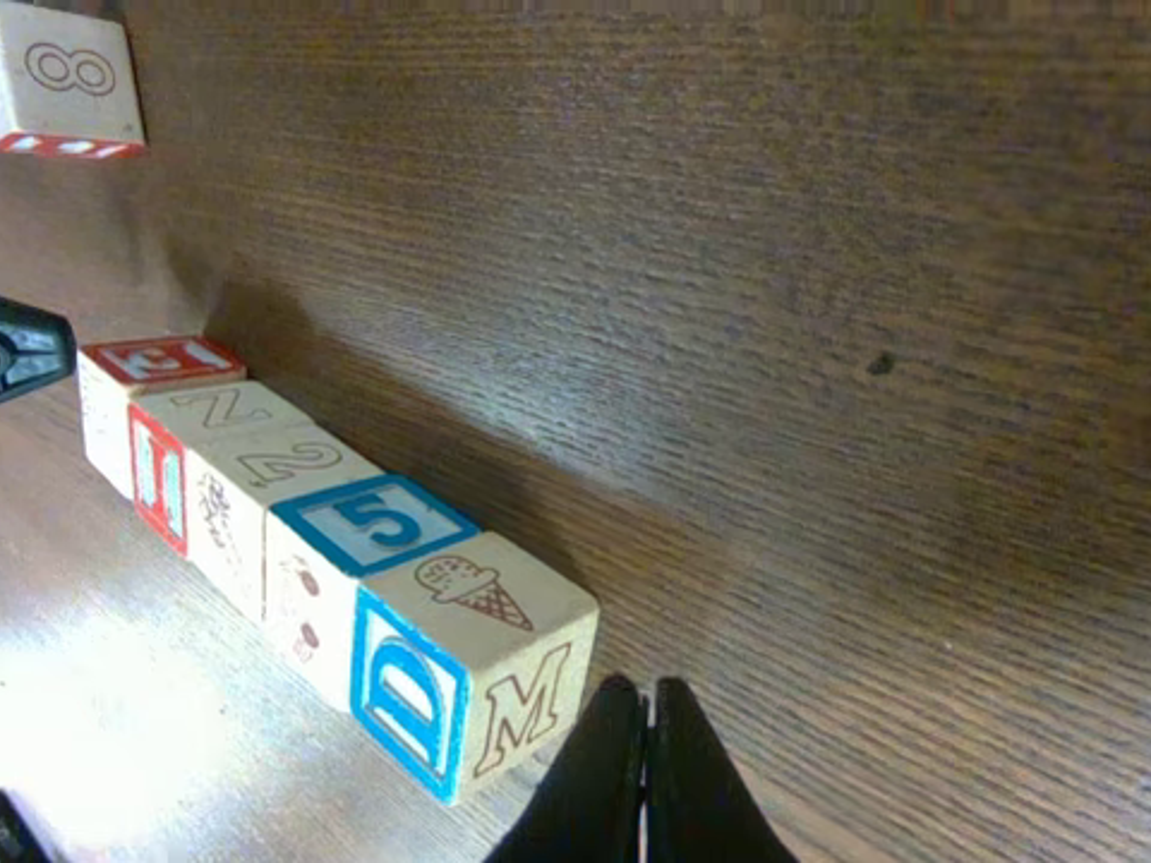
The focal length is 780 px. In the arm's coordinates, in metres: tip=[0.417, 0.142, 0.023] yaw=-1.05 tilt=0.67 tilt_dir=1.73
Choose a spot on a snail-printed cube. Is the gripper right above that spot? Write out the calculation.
Snail-printed cube: pixel (49, 58)
Going straight down, the gripper lands at: (757, 627)
Error right in the picture ≈ -0.192 m
Error up in the picture ≈ 0.103 m
Picture right, in the arm's axes = (cos(yaw), sin(yaw)) = (cos(-1.05), sin(-1.05)) = (0.498, -0.867)
Picture up, in the arm's axes = (-sin(yaw), cos(yaw)) = (0.867, 0.498)
Move = error right · picture right + error up · picture up = -0.192 · (0.498, -0.867) + 0.103 · (0.867, 0.498) = (-0.006, 0.218) m
Target = tip + move = (0.417, 0.142) + (-0.006, 0.218) = (0.411, 0.360) m
Length of the move = √((-0.006)² + 0.218²) = 0.218 m
Lined up (within 0.02 m)? 0.218 ≥ 0.02, so no
